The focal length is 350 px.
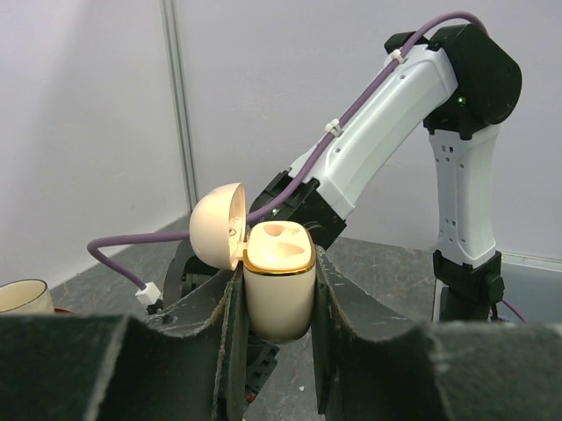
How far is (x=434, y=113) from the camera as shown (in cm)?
38.8

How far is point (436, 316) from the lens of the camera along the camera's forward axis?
1.925 feet

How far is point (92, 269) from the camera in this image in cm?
75.4

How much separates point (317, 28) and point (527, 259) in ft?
2.259

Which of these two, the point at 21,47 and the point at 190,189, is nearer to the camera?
the point at 21,47

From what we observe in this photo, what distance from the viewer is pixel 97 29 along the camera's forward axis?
2.431 ft

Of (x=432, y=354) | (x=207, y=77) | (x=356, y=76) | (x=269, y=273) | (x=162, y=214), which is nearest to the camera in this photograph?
(x=432, y=354)

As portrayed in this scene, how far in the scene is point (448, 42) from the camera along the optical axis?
304 mm

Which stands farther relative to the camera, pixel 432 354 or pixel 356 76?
pixel 356 76

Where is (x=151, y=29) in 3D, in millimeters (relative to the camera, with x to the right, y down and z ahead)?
(-344, -469, 871)

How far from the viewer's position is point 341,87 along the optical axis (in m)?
0.793

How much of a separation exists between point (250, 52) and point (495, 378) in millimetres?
928

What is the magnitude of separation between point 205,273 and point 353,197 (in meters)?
0.148

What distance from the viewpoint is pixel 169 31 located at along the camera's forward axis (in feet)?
2.978

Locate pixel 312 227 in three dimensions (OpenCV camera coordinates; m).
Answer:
(0.022, 0.013, 0.286)

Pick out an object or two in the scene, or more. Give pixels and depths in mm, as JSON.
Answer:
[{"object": "pinkish-beige charging case", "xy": [279, 298], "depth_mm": 97}]

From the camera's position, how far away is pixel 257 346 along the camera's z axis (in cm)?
34.3

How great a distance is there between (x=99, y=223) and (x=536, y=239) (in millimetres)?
986
